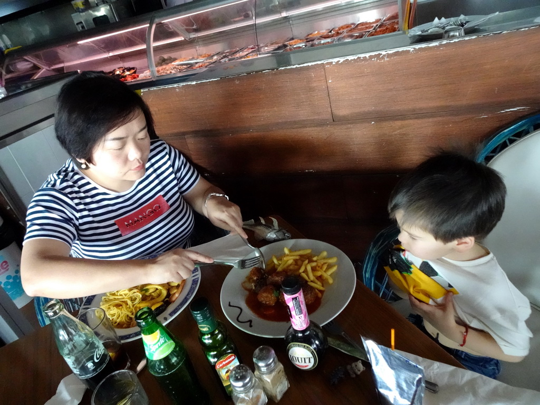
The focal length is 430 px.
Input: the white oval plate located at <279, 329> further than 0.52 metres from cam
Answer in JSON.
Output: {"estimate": true}
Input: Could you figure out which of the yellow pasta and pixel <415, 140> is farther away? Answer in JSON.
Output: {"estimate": "pixel <415, 140>"}
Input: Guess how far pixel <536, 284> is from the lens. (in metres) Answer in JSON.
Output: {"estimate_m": 0.934}
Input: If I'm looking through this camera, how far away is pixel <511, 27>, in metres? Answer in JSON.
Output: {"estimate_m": 0.967}
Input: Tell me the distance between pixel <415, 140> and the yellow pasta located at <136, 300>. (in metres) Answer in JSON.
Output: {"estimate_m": 0.859}
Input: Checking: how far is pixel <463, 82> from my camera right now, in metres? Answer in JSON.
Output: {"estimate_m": 1.070}
